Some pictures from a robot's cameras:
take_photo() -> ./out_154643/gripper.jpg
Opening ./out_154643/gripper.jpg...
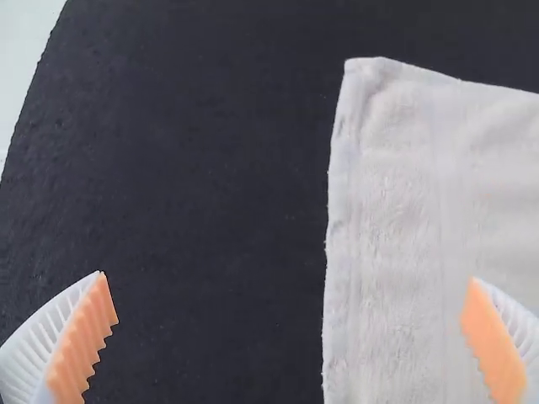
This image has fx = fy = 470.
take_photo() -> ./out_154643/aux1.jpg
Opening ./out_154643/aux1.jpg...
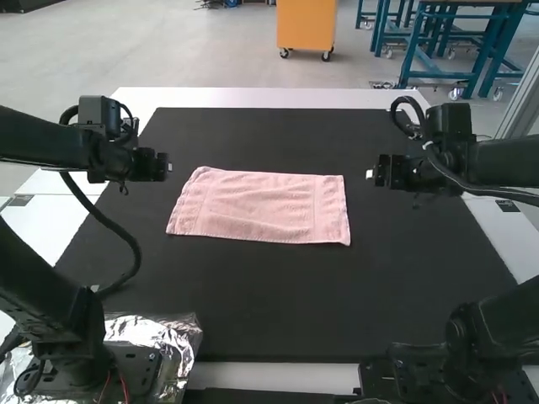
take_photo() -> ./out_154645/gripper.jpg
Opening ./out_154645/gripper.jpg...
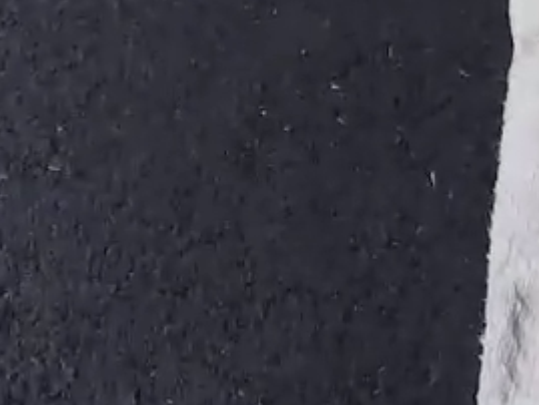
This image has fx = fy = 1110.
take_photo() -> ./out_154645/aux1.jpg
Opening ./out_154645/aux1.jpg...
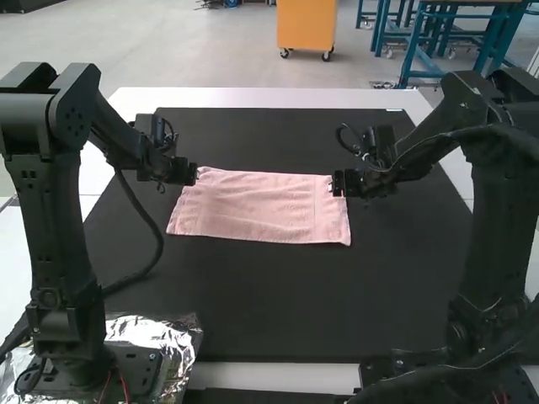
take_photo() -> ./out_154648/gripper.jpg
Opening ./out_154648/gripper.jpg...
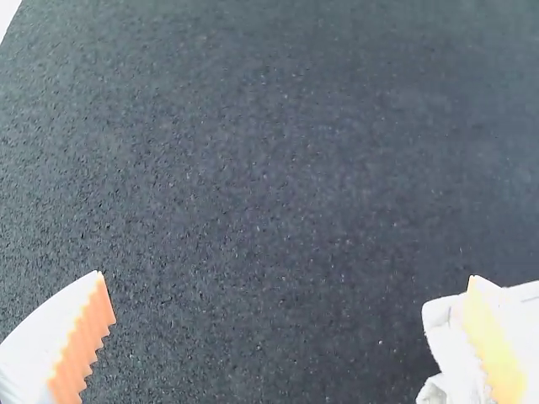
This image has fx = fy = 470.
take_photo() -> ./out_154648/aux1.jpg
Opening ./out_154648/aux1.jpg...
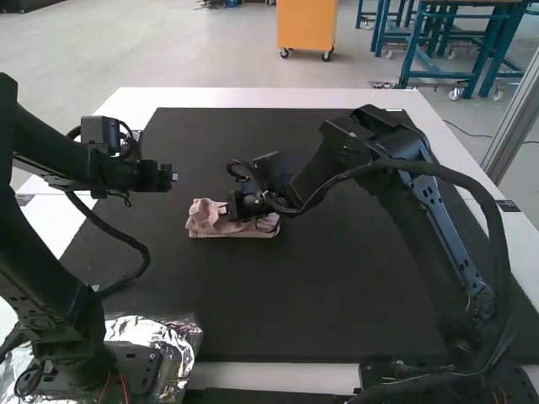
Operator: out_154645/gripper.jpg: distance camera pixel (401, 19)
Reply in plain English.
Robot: 17.4 cm or so.
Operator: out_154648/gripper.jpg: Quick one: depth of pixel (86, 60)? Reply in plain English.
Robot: 27.4 cm, roughly.
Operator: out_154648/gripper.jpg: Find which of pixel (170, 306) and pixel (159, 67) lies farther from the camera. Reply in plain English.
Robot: Pixel (159, 67).
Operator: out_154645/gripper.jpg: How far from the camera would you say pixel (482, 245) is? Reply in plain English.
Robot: Its depth is about 15.6 cm.
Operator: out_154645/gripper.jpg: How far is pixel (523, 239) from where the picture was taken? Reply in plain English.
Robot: The depth is 15.4 cm.
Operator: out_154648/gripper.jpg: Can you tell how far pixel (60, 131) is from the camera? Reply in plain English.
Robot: I'd say 24.7 cm.
